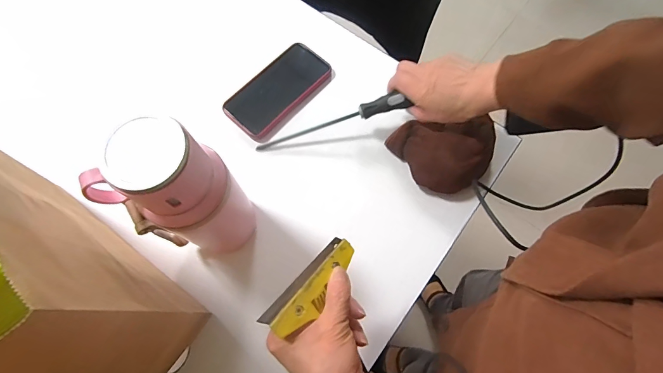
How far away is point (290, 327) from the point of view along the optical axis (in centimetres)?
28.9

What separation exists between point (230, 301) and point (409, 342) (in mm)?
832

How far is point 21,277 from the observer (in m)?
0.174

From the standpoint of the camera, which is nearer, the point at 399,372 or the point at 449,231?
the point at 449,231

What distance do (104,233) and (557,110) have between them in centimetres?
47.7

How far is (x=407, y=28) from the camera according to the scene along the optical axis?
72.0cm

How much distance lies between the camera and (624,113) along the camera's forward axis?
310 millimetres

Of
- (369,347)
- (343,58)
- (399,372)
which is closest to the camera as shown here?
(369,347)

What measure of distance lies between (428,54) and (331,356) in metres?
1.697

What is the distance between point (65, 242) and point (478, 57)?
1846mm

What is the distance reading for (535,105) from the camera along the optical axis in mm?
350

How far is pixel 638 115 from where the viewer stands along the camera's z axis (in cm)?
30.3

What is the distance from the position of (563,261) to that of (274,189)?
1.122 feet

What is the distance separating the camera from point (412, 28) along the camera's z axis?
0.714m

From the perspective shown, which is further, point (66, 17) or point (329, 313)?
point (66, 17)

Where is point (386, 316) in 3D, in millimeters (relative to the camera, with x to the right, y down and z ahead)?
(66, 156, 425)

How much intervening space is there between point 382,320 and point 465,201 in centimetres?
18.6

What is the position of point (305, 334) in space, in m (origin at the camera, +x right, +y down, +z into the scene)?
(-0.022, 0.121, 0.291)

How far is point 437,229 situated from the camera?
457mm

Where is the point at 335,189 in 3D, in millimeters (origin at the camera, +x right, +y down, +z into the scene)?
(6, 5, 481)

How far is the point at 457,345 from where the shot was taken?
41.0cm

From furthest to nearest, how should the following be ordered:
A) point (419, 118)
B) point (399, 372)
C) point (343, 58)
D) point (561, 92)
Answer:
point (399, 372) → point (343, 58) → point (419, 118) → point (561, 92)

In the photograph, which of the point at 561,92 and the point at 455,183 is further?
the point at 455,183
